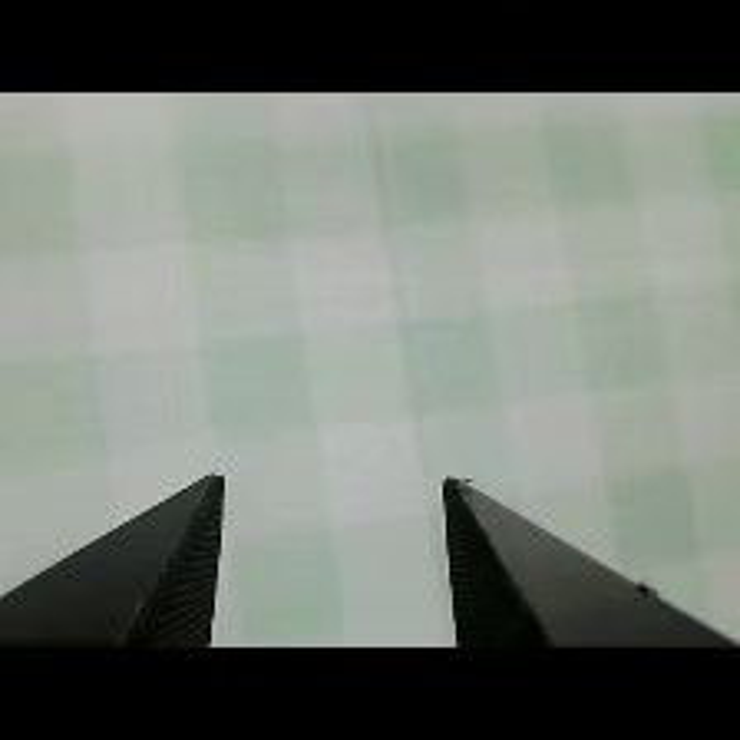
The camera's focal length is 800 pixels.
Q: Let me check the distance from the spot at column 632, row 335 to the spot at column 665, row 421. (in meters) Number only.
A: 0.039
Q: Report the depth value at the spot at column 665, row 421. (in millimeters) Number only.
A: 337
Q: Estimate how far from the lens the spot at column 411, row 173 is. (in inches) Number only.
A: 12.8
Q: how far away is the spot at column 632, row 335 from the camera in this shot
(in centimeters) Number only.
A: 33.8
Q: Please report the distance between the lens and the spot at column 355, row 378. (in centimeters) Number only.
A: 31.1
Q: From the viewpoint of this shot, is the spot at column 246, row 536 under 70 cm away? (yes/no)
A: Yes.
